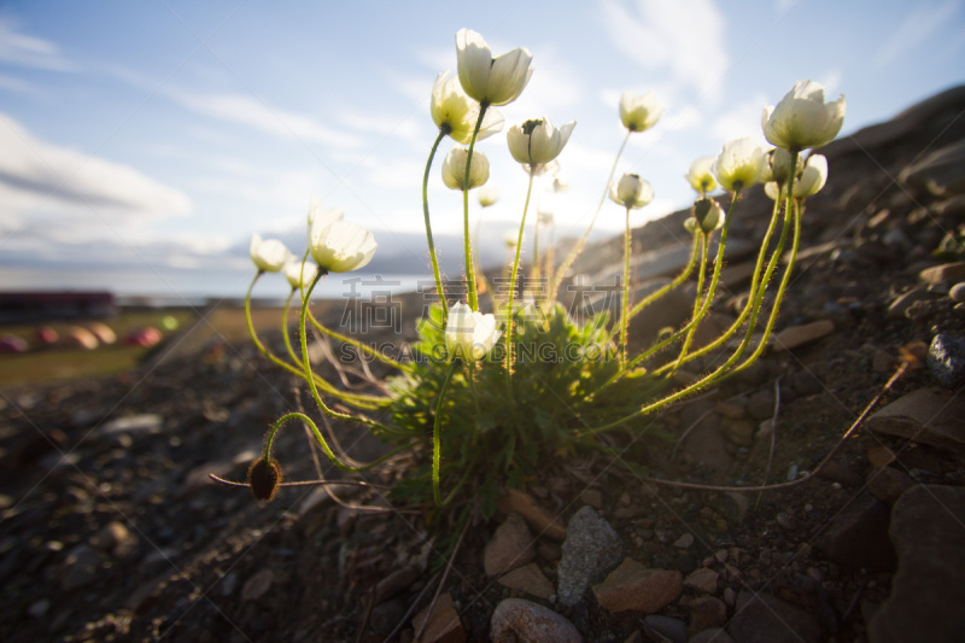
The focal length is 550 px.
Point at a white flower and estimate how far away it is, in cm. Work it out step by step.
Location: (803, 118)
Endpoints: (764, 130), (846, 105)
Size in pixels = √((846 - 764)² + (130 - 105)²) = 86 px
Real size ≈ 3.1 cm
Distance from the camera = focal length · real size / size in pixels = 550 · 3.1 / 86 = 19.8 cm
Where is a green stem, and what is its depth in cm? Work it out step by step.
Location: (743, 342)
Endpoints: (586, 436), (799, 226)
Size in pixels = √((799 - 586)² + (436 - 226)²) = 299 px
Real size ≈ 11.5 cm
Distance from the camera = focal length · real size / size in pixels = 550 · 11.5 / 299 = 21.2 cm
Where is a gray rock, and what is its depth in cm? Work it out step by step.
Location: (586, 555)
Endpoints: (567, 606), (600, 516)
Size in pixels = √((600 - 567)² + (606 - 516)²) = 96 px
Real size ≈ 3.8 cm
Distance from the camera = focal length · real size / size in pixels = 550 · 3.8 / 96 = 21.8 cm
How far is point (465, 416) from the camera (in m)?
0.264
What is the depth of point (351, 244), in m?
0.216
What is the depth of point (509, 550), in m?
0.240
